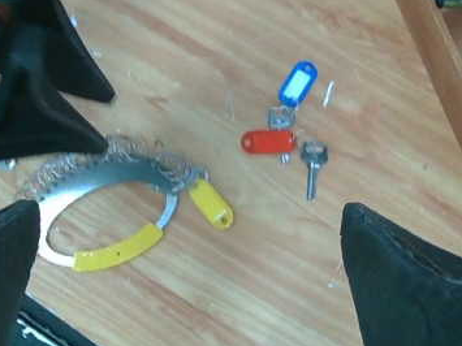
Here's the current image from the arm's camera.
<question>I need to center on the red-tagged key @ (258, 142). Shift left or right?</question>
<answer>Right.</answer>
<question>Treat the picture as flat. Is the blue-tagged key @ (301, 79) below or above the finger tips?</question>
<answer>Above.</answer>
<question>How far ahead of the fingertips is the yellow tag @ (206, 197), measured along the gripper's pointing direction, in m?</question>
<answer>0.171 meters.</answer>
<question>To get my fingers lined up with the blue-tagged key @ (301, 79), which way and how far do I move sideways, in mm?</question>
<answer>91 millimeters to the right.</answer>
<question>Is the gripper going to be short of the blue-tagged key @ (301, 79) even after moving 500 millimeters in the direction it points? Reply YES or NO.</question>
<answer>NO.</answer>
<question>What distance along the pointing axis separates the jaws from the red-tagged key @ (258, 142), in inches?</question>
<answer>8.5 inches.</answer>
